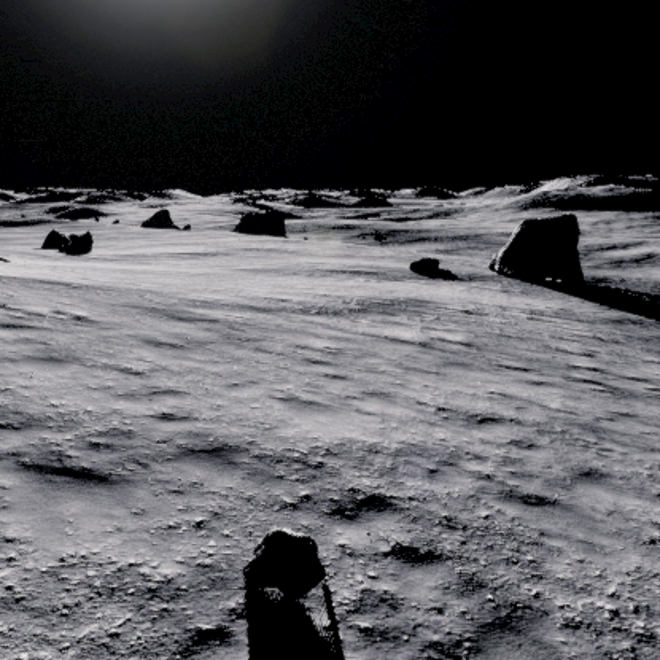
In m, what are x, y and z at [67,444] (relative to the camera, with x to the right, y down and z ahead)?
(-3.23, 1.43, 6.54)

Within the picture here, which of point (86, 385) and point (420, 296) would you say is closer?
point (86, 385)

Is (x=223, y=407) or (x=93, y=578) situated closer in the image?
(x=93, y=578)

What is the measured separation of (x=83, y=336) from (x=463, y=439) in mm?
7967

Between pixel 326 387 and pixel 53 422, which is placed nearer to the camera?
pixel 53 422

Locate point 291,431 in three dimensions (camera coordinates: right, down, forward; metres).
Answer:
(-0.57, 1.59, 7.90)

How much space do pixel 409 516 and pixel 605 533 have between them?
265 cm

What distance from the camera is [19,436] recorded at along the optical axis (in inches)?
256

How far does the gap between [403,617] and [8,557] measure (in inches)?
138

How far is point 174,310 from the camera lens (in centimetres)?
1522

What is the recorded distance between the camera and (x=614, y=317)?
2974 cm

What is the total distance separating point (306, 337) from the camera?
46.0 ft

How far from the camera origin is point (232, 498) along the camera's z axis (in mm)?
6031

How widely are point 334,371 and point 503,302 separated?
20.9 meters

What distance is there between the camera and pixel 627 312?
3261 centimetres

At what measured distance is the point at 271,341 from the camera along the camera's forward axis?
1319 centimetres

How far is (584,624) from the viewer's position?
4784 millimetres

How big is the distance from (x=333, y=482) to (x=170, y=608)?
109 inches

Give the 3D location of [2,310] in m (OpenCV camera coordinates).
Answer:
(-7.19, -0.40, 11.83)

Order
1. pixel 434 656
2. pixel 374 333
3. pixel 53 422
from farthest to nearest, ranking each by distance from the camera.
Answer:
pixel 374 333, pixel 53 422, pixel 434 656

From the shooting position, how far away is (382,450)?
25.4ft

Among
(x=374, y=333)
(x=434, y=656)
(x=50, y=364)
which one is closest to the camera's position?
(x=434, y=656)

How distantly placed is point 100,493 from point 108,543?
2.85ft
